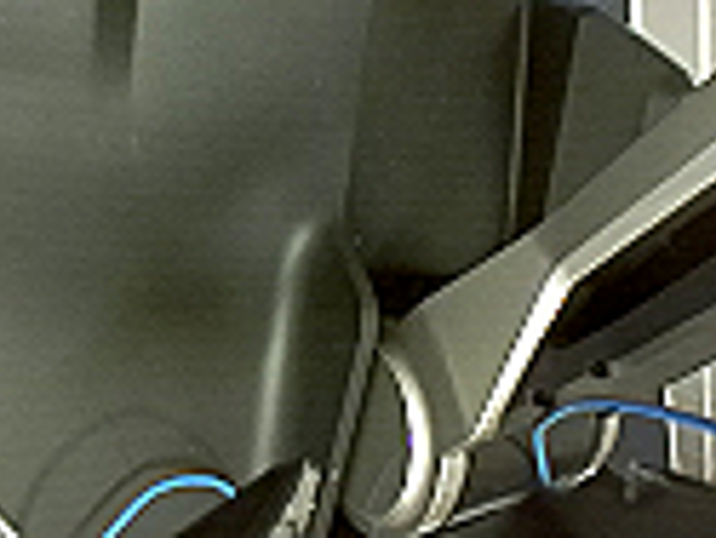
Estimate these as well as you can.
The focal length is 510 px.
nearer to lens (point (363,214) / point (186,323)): Point (186,323)
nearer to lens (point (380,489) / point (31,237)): Point (31,237)
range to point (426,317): 0.269 m
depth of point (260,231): 0.272 m
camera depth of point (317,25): 0.275 m
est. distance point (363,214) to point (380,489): 0.171 m
